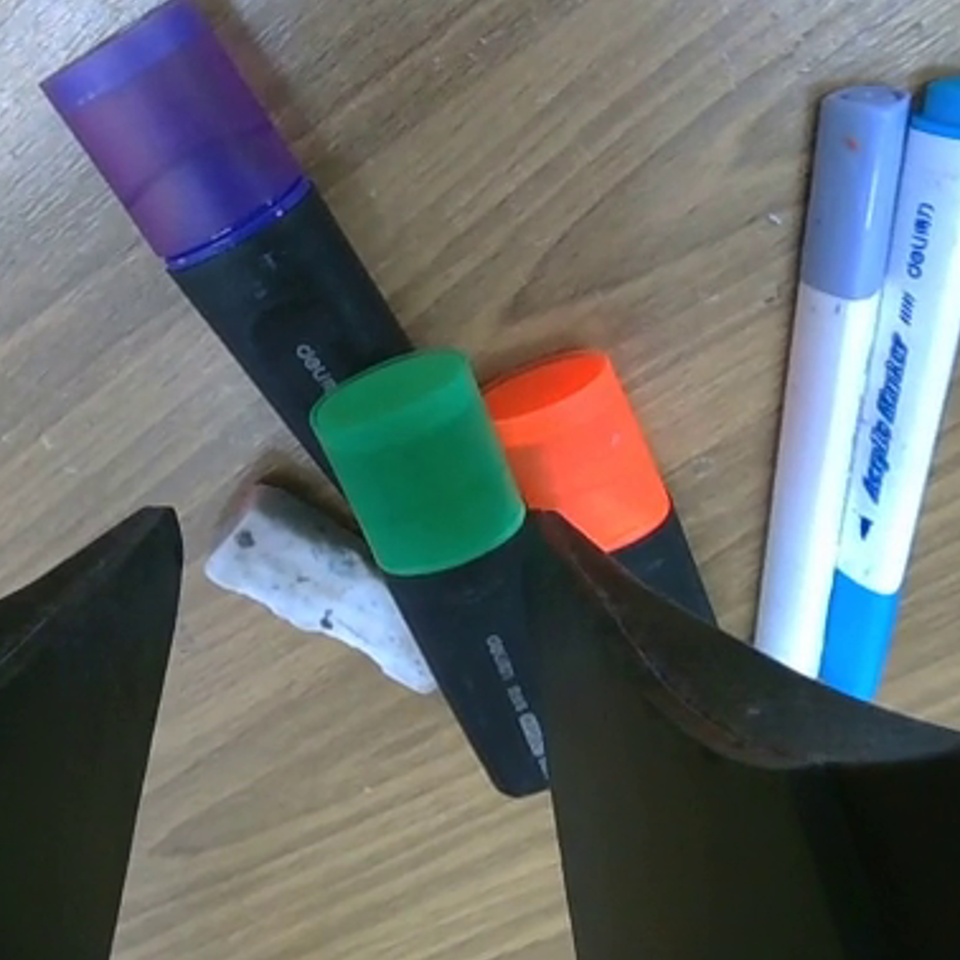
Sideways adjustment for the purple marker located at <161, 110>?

left: 0.026 m

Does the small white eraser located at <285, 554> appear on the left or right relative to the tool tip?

left

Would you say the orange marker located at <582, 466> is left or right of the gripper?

right

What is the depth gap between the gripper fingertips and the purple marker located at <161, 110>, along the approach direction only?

0.041 m

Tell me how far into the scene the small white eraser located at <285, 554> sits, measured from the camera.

0.187 m

